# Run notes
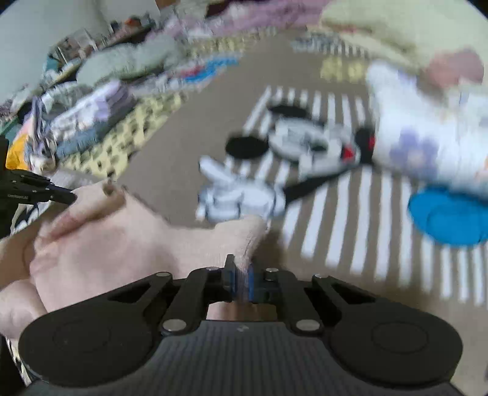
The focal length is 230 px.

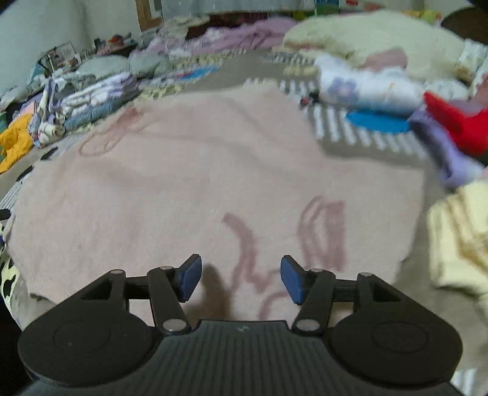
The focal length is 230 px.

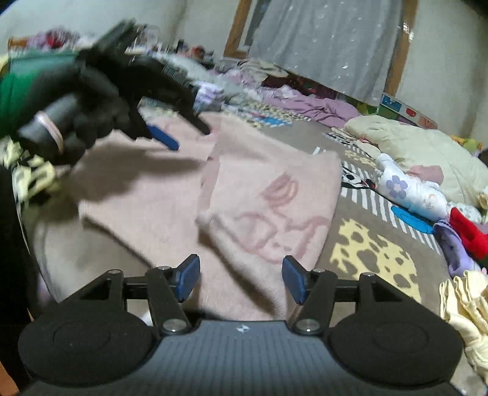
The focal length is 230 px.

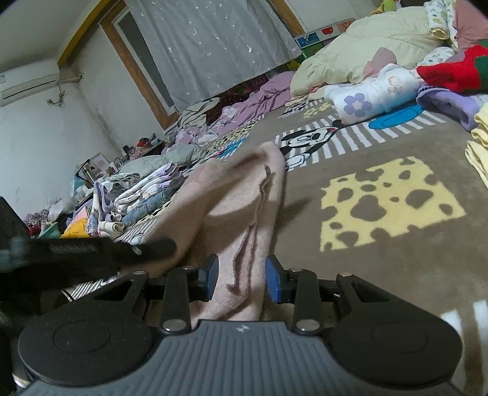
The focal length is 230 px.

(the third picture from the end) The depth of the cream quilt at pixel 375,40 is 492 mm.
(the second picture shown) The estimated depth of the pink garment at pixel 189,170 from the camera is 257 mm.
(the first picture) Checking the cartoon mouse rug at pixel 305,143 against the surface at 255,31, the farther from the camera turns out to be the surface at 255,31.
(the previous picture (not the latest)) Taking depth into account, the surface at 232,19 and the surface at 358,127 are 1643 mm apart.
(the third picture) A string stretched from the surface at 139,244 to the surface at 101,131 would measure 112 mm.
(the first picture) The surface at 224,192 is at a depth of 261 mm.
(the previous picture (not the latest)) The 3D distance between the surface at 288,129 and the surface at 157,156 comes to 575 mm.
